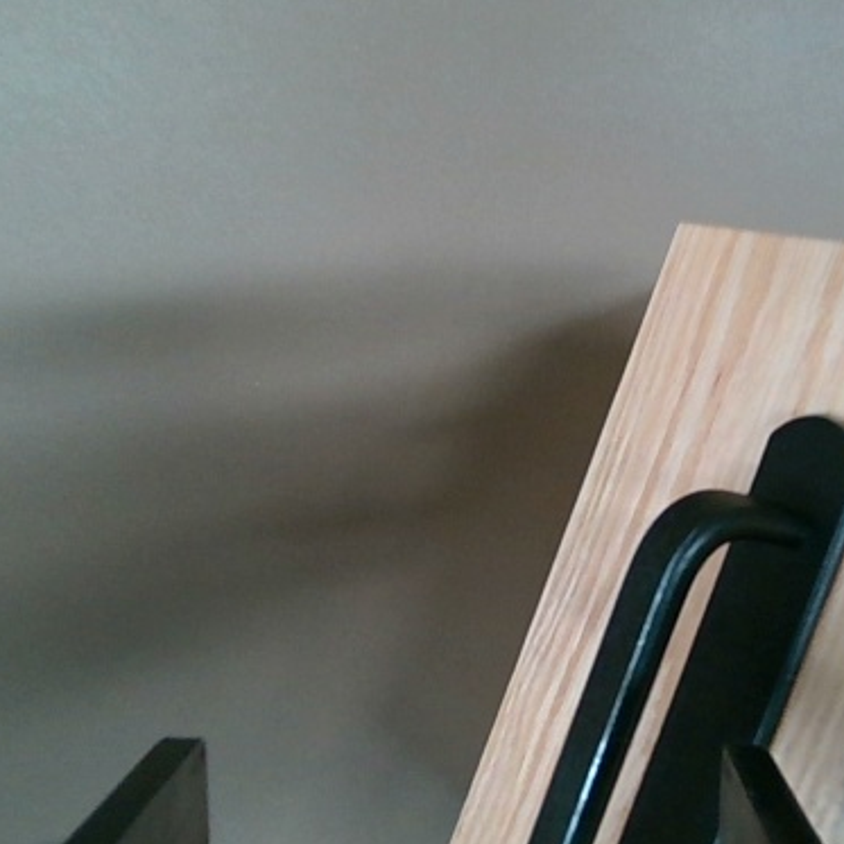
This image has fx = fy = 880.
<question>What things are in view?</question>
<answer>Wooden panel, black handle, grey surface, gripper tips</answer>
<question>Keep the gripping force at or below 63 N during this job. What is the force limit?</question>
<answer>The gripping force limit is 63 N.</answer>
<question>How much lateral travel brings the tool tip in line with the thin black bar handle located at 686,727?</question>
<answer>Around 0.049 m right.</answer>
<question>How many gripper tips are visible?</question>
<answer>Two gripper tips</answer>
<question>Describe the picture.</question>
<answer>A light wooden panel with a black metal handle stands at the right against a plain grey surface with soft shadows, and two dark gripper tips show at the bottom.</answer>
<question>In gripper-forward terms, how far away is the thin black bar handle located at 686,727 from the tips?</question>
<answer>About 0.030 m, forward only.</answer>
